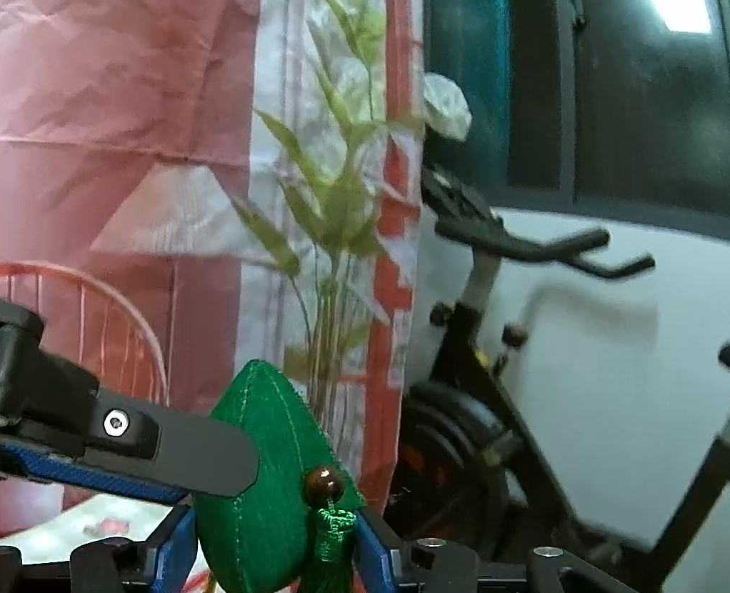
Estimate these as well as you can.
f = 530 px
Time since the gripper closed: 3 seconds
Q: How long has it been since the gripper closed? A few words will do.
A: 3 seconds
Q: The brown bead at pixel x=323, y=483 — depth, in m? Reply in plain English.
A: The depth is 0.125 m.
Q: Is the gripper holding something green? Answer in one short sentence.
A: Yes, the gripper is holding a green stuffed object.
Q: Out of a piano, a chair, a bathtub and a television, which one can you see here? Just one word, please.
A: Chair
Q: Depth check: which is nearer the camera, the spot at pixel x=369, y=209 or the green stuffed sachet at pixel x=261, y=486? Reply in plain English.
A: The green stuffed sachet at pixel x=261, y=486 is nearer.
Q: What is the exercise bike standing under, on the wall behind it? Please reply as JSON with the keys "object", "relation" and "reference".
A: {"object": "exercise bike", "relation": "under", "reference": "window"}
